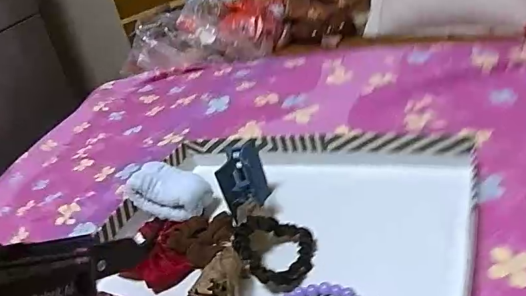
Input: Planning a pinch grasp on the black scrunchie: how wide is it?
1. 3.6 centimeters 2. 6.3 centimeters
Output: 2.
